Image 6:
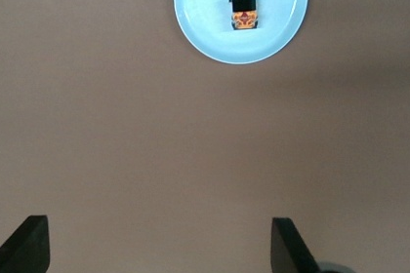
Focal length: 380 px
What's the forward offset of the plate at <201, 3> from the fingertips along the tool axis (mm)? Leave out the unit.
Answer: 398
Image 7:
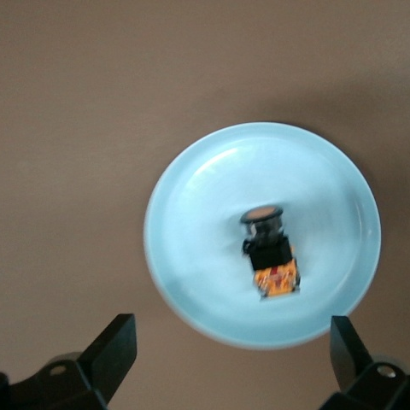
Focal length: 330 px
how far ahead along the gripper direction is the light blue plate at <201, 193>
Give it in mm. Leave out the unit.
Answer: 106
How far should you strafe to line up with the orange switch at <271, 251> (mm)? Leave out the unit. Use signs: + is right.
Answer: 23
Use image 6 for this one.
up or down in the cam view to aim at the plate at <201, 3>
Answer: up
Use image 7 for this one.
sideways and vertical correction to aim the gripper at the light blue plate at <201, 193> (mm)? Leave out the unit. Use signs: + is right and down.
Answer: (-31, -65)
